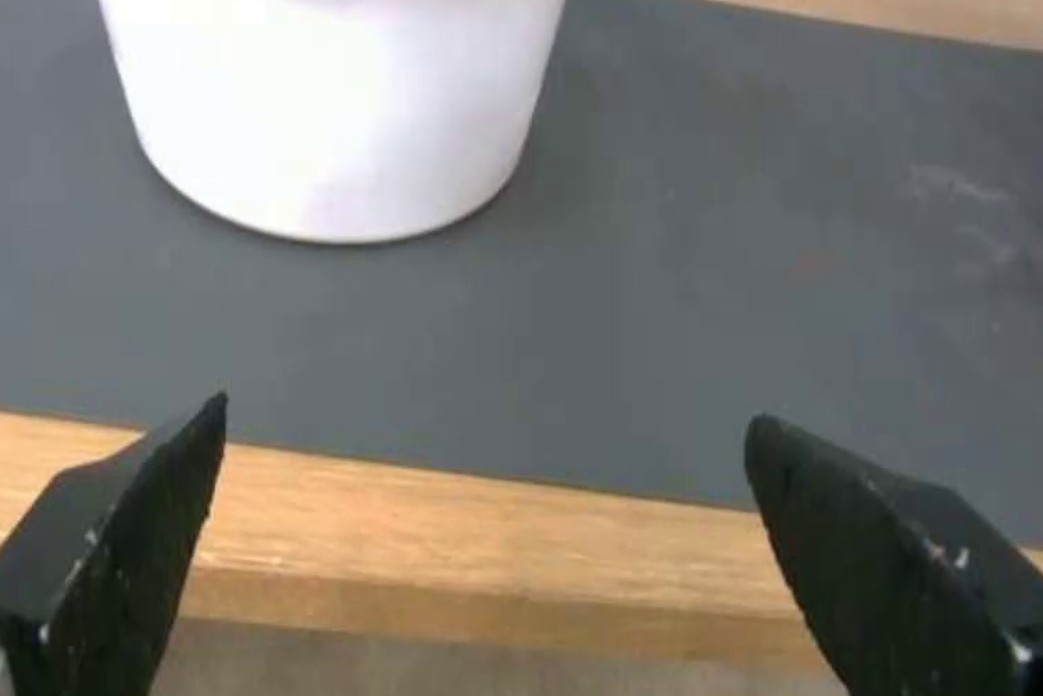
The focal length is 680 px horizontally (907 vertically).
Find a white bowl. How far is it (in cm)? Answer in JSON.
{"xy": [322, 92], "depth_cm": 23.4}
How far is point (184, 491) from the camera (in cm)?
11.0
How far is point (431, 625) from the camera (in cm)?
20.7
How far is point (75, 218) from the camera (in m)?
0.274
